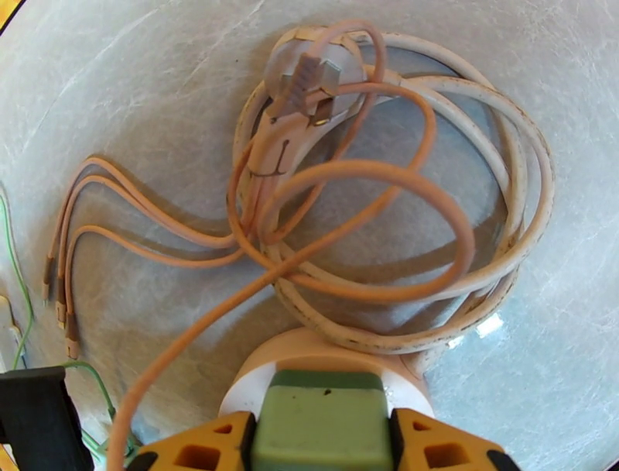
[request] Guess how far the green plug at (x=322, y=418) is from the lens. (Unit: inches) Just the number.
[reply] 3.3
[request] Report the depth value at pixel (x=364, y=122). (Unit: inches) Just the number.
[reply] 5.0
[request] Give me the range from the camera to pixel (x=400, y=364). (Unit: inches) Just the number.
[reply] 4.9
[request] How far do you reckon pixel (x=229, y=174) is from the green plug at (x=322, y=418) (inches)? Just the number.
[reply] 4.1
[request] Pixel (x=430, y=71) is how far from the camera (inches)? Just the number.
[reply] 4.7
